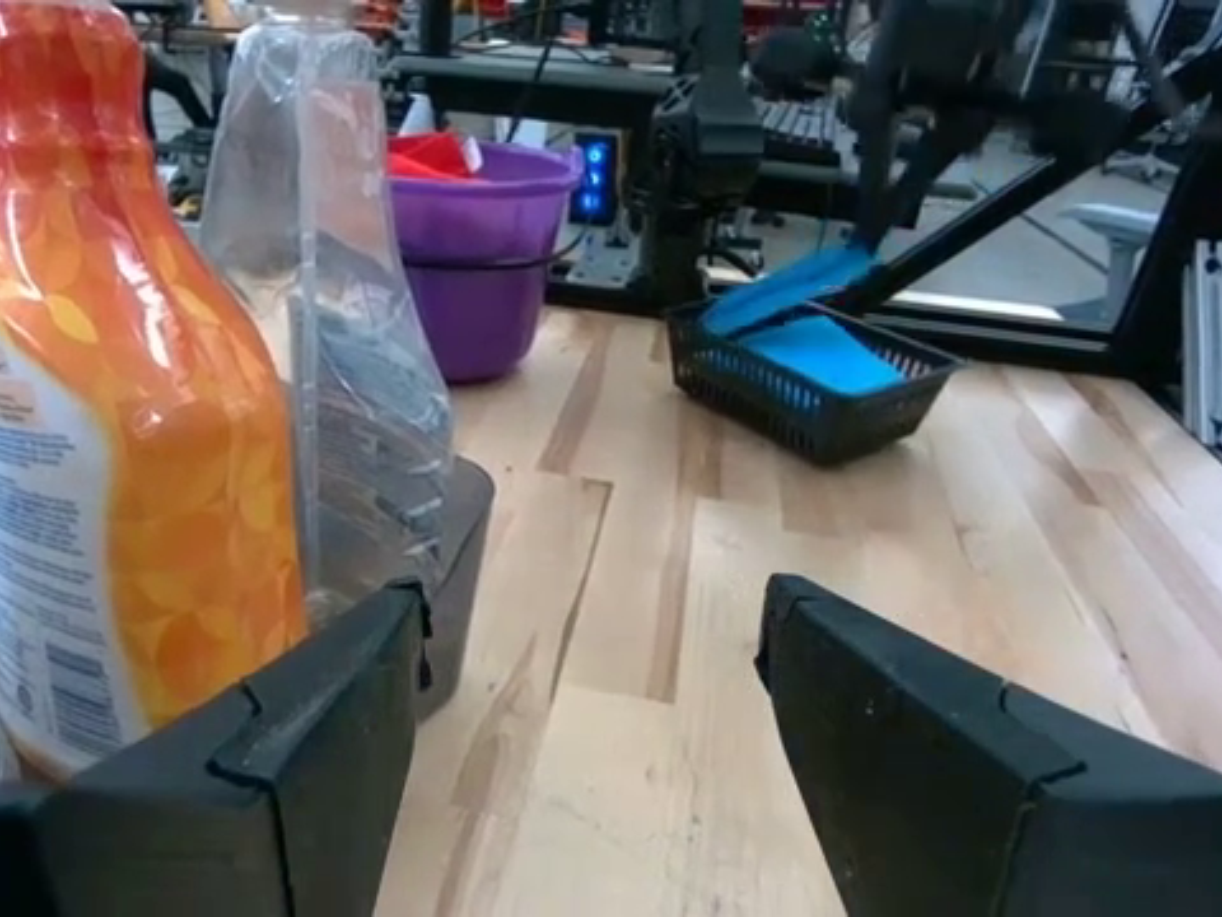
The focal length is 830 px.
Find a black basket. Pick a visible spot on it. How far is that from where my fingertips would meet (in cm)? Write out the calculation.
Where the fingertips would meet: pixel (602, 611), depth ≈ 11.0 cm
Black basket: pixel (828, 424), depth ≈ 44.9 cm
Ahead = object depth - fingertip depth = 44.9 - 11.0 = 33.9 cm
Right of the fingertips ≈ 15.5 cm
Down from the fingertips ≈ -4.2 cm
Total distance = sqrt(ahead^2 + right^2 + down^2) = sqrt(33.9^2 + 15.5^2 + (-4.2)^2) = 37.5 cm
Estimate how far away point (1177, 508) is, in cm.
45.6
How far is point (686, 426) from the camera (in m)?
0.511
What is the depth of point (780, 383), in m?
0.472
